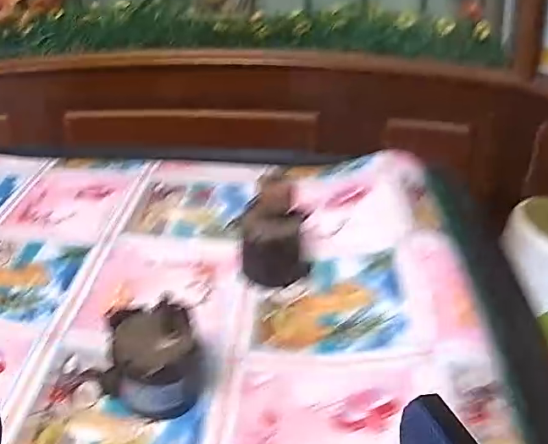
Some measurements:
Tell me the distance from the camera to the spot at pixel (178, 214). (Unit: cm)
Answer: 57 cm
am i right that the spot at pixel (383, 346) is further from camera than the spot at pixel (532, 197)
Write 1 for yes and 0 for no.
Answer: 0
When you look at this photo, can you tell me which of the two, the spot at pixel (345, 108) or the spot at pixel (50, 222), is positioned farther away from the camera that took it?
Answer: The spot at pixel (345, 108)
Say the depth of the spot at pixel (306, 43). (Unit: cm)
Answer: 127 cm
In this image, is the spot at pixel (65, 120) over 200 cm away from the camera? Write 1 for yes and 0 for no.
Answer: 0
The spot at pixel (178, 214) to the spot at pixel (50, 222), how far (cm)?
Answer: 14 cm
